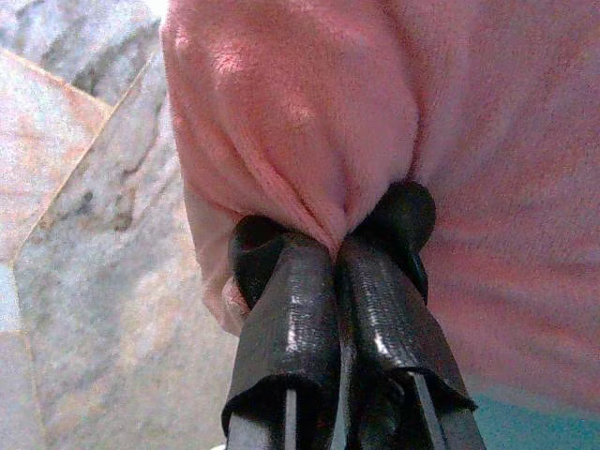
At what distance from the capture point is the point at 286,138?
78mm

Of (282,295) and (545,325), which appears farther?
(545,325)

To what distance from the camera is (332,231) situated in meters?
0.085

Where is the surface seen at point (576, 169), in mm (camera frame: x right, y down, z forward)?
(63, -13, 88)

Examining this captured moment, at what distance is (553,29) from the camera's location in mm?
80

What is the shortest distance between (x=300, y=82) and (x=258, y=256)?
38mm

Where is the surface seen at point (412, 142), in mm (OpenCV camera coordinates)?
(25, -20, 90)

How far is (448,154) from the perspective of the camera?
0.093 m

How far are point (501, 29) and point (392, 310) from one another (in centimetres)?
6.3

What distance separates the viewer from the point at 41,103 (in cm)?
44.1

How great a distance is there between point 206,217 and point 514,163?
3.46 inches

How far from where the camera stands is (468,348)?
102mm

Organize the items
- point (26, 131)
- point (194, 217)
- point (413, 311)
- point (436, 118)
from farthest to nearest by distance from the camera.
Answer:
point (26, 131)
point (194, 217)
point (436, 118)
point (413, 311)

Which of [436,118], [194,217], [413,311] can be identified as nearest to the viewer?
[413,311]

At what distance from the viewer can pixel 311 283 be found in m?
0.069

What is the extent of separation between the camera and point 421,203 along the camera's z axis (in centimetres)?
8.7

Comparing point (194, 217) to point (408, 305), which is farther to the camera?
point (194, 217)

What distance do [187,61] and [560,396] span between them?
129 mm

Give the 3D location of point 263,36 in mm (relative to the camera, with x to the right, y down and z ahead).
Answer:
(-8, -38, 76)

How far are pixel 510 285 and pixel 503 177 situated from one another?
2.8 cm

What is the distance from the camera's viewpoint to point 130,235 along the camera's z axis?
0.432m

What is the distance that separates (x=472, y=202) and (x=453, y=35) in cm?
4.1

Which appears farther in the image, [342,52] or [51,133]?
[51,133]
